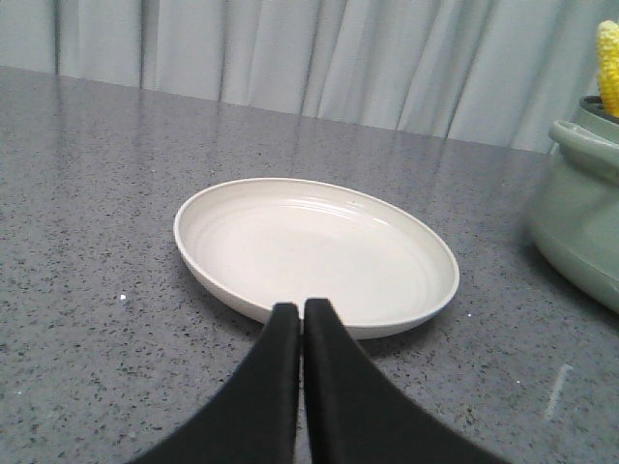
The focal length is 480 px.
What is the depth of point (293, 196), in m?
0.41
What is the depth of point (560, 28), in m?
0.72
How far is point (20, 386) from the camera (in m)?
0.22
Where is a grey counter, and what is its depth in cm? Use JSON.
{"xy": [88, 319], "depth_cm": 26.4}
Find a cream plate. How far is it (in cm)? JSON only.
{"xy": [319, 241], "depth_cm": 37.1}
